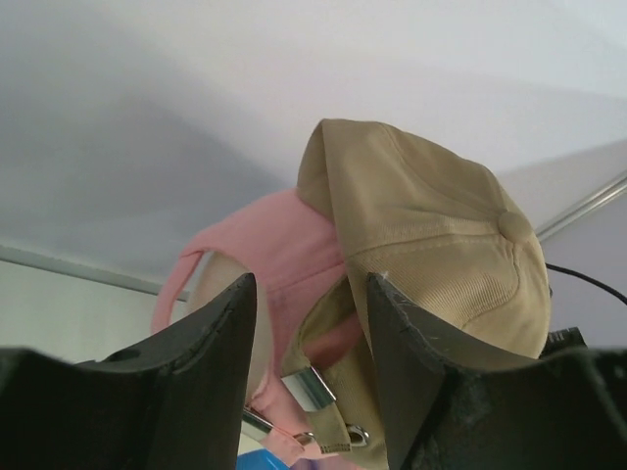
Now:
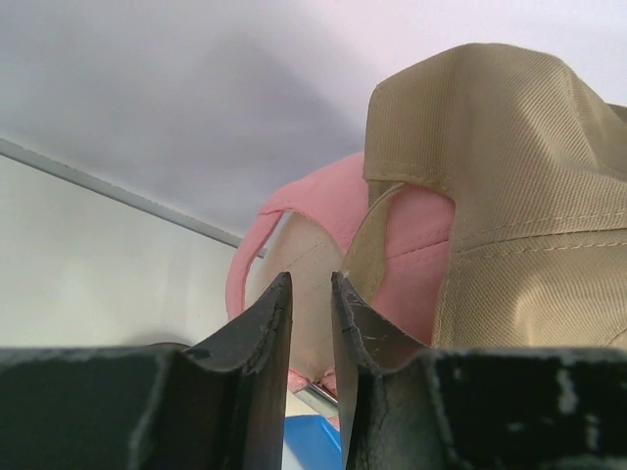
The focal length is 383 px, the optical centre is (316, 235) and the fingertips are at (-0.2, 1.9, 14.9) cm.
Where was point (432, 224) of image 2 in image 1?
[330, 250]
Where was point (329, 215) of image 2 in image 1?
[245, 251]
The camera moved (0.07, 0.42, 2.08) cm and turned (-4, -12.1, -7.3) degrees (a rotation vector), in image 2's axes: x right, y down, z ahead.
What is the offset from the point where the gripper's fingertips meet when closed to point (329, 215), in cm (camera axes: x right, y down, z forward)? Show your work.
Same point in image 1: (245, 251)
Lens distortion: small, but the point shifts too little to triangulate reliably
Estimated depth ≈ 16.3 cm
Right of the camera = (x − centre x) × depth ÷ focal length = (329 − 316) × 16.3 ÷ 383 = 0.6 cm
Down from the camera = (y − centre y) × depth ÷ focal length = (215 − 235) × 16.3 ÷ 383 = -0.9 cm
Offset = (right, down, depth) − fingertips = (0.6, -0.9, 16.3) − (-0.2, 1.9, 14.9) = (0.8, -2.8, 1.4) cm
Would closing now pinch that exact spot? no
